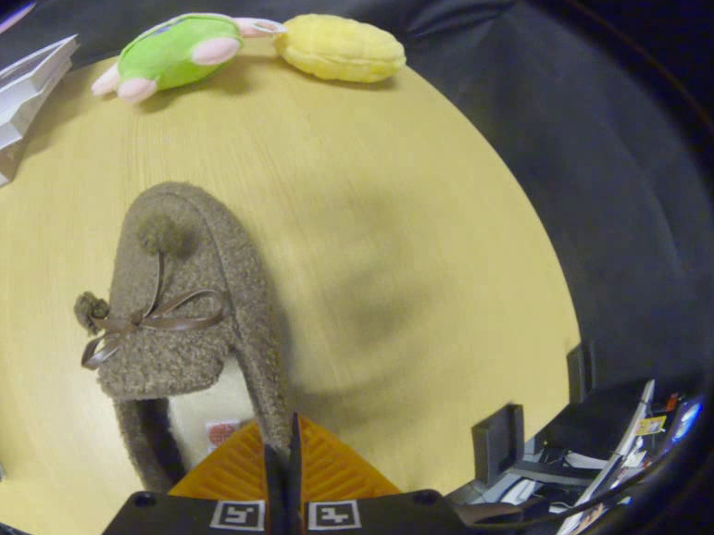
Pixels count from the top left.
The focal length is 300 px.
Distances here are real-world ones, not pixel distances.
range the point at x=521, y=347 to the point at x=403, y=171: 21.7 cm.
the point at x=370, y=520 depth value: 5.1 cm.
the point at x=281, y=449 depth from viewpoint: 9.5 cm.
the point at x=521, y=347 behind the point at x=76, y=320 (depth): 10.1 cm.
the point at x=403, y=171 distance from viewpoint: 28.6 cm.
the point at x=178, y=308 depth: 11.1 cm.
